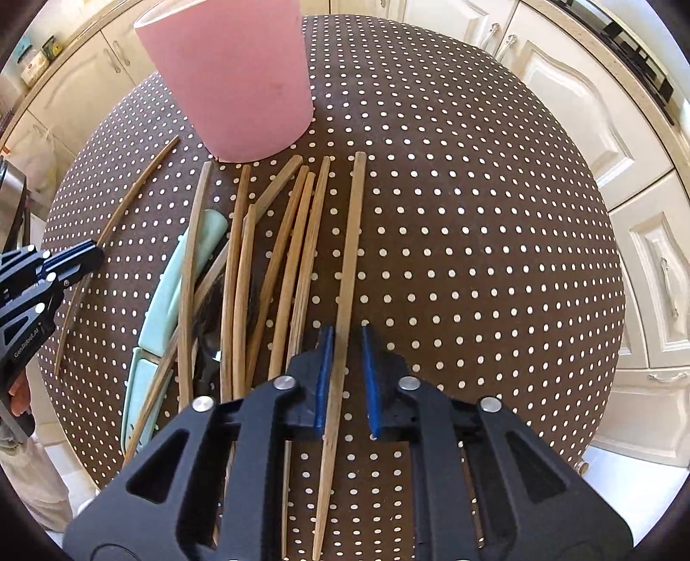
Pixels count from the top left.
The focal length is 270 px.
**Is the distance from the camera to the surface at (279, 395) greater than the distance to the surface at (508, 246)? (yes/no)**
no

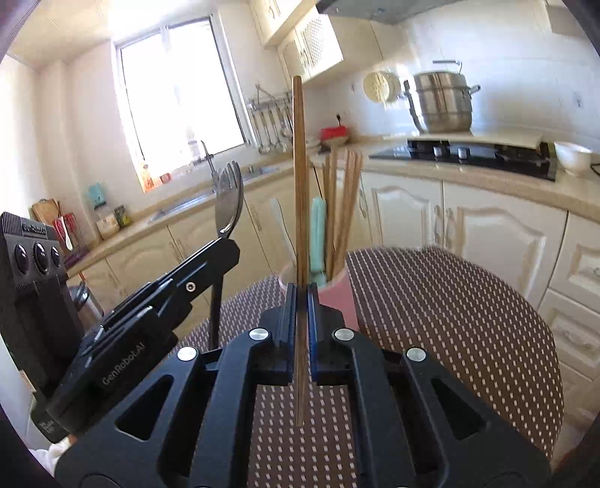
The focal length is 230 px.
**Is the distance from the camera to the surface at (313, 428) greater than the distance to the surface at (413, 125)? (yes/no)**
no

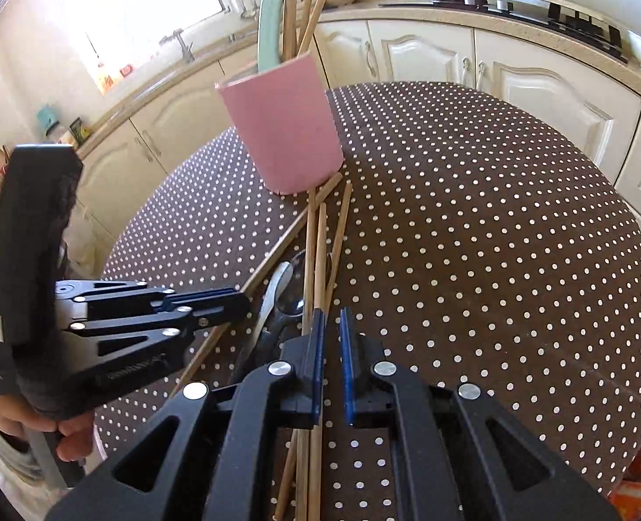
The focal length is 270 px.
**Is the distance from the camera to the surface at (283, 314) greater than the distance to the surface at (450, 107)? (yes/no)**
no

